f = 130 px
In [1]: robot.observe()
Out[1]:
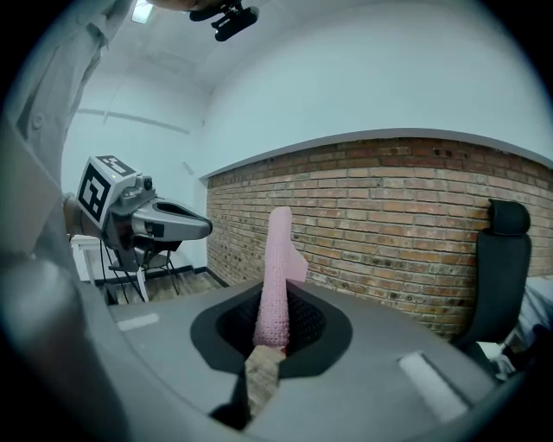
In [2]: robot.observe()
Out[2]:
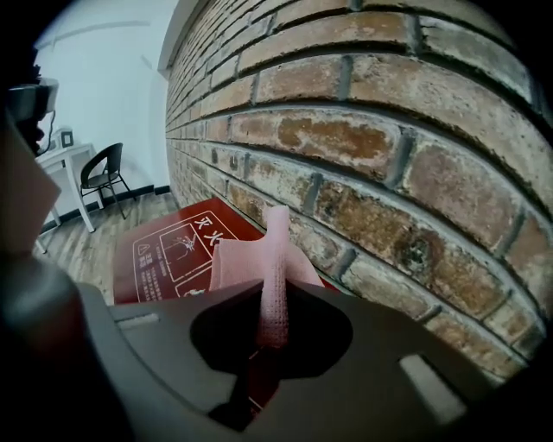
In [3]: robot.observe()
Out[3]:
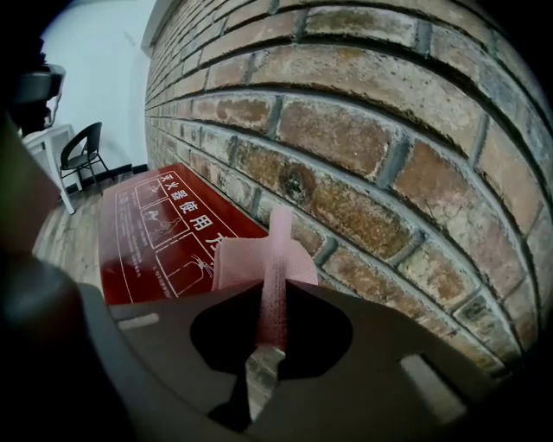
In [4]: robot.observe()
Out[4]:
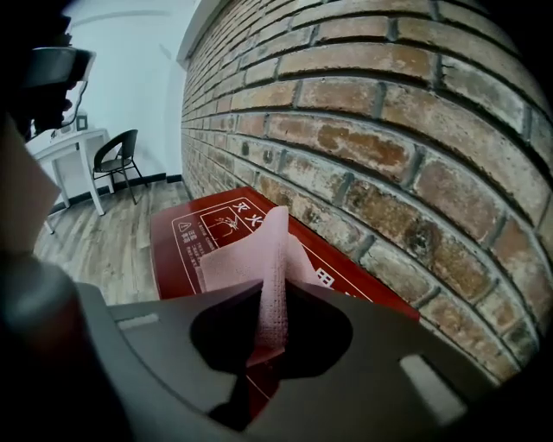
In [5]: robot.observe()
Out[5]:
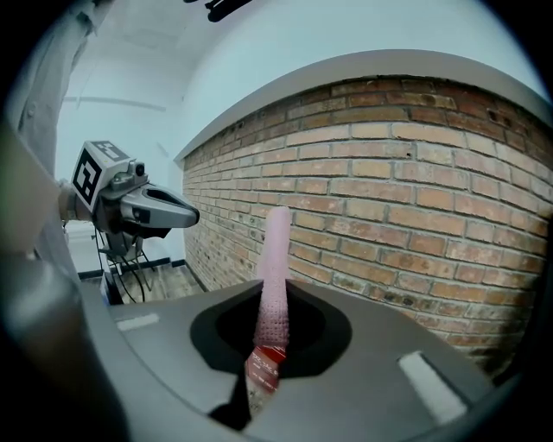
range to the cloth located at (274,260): 4 inches.
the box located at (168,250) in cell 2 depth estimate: 5 inches.
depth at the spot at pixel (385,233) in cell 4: 5 inches.
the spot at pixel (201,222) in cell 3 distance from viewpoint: 6 inches.
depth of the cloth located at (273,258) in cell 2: 4 inches.
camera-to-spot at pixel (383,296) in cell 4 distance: 4 inches.
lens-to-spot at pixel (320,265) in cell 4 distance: 5 inches.
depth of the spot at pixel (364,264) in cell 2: 4 inches.
